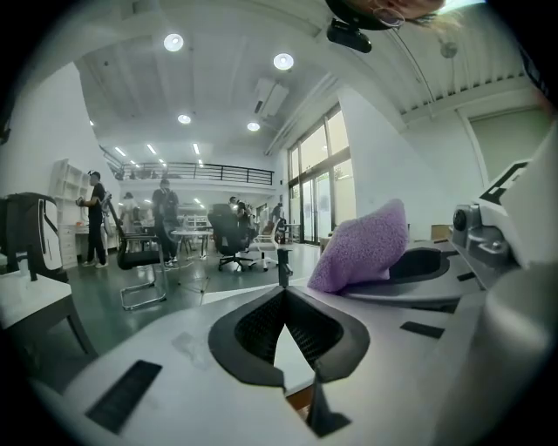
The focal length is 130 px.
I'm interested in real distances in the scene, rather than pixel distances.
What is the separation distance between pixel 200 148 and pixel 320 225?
5541mm

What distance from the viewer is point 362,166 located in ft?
7.701

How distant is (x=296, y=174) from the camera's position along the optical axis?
4972 millimetres

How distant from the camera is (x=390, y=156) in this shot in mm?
1820

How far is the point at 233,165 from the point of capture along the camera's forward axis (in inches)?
207.08

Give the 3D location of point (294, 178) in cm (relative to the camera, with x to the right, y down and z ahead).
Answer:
(51.7, -176.5, 508.6)

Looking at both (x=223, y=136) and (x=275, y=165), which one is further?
(x=275, y=165)

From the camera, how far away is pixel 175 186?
425.2 cm

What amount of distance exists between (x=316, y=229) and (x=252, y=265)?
2577 mm

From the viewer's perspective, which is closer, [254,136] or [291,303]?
[291,303]

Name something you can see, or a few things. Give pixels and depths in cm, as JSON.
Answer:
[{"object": "cloth", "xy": [362, 248], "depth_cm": 8.0}]

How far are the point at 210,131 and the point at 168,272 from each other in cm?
513.0

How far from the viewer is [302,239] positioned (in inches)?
185.21

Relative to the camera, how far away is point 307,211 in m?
4.522

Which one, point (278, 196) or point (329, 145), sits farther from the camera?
point (278, 196)

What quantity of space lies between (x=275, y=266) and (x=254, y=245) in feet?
1.821

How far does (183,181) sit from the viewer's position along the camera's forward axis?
439.6cm

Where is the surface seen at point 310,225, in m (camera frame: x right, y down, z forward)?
(0.995, 0.095, 4.376)
